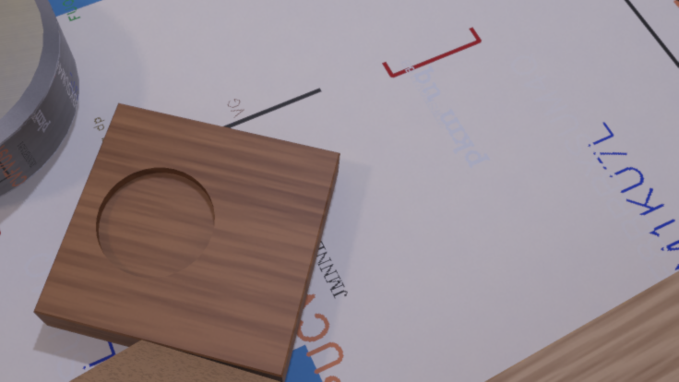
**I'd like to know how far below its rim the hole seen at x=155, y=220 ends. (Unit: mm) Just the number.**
4

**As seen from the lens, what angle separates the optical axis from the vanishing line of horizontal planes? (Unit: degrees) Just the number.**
66

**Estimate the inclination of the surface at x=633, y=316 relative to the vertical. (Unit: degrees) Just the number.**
90

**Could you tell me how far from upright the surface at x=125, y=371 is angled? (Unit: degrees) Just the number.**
25

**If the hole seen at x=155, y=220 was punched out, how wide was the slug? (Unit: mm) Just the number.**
37

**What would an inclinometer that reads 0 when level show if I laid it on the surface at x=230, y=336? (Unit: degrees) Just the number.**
0

